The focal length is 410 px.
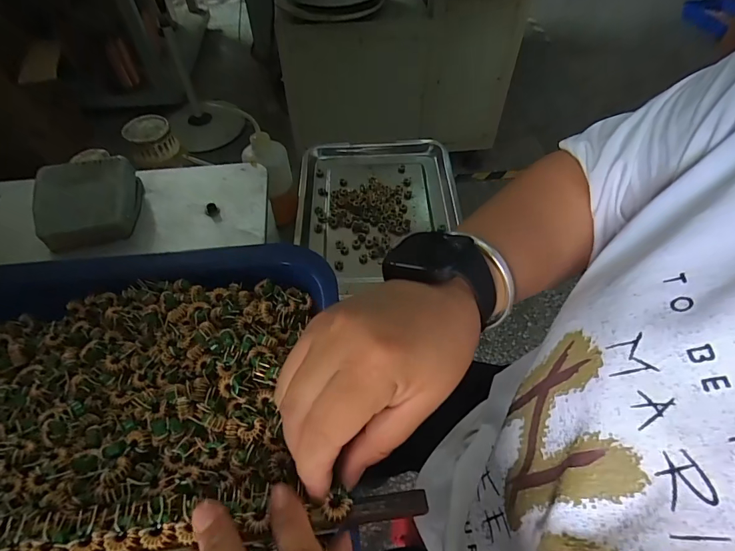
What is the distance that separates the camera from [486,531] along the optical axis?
0.803 feet

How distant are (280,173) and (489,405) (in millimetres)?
518

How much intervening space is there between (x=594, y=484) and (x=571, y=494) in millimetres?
11

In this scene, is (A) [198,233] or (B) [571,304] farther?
(A) [198,233]

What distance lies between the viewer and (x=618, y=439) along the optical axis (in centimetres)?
16.1

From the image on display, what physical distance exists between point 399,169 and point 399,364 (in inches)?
27.66

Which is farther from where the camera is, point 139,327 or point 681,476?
point 139,327

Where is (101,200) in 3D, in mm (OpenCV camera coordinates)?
(-236, -66, 364)

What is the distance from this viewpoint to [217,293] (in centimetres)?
28.7

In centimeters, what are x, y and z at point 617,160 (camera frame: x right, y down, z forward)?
(15.5, -7.1, 25.5)

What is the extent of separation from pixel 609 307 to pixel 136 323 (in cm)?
29.1

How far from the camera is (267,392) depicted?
0.249 m

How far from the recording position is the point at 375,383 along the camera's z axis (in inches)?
6.65

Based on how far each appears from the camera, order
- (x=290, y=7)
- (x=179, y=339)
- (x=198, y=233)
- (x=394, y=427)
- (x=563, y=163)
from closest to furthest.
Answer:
(x=394, y=427)
(x=179, y=339)
(x=563, y=163)
(x=198, y=233)
(x=290, y=7)

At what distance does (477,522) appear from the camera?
25.2 centimetres

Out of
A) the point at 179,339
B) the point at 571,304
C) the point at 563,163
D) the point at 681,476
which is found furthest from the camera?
the point at 563,163

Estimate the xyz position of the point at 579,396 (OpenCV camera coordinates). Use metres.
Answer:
(0.092, 0.052, 0.177)

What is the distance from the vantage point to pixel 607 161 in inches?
10.40

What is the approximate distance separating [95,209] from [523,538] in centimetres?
39.9

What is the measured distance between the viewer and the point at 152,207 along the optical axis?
39.7 cm

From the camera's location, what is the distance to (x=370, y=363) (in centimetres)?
16.9

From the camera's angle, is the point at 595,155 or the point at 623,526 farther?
the point at 595,155

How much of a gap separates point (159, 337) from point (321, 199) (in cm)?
54.3
